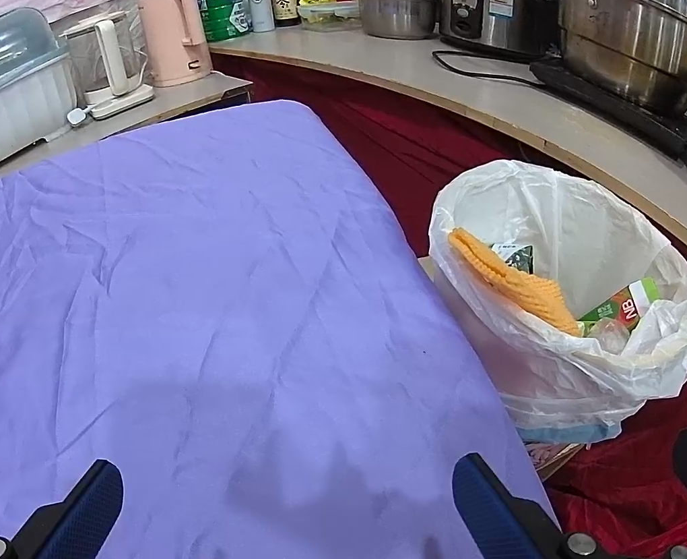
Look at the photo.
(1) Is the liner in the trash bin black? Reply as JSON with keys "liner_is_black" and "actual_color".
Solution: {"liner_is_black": false, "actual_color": "white"}
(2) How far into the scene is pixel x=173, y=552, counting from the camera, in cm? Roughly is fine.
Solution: 16 cm
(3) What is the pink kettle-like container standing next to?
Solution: It's next to a clear pitcher with a white handle.
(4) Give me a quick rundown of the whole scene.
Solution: A table with a wrinkled cover fills most of the view, with dark gripper fingers at the bottom edge. A lined bin with some trash in it is on the right, and counters along the back hold kitchen items like pots, a cooker and a pitcher. Dark red fabric hangs below the curved counter.
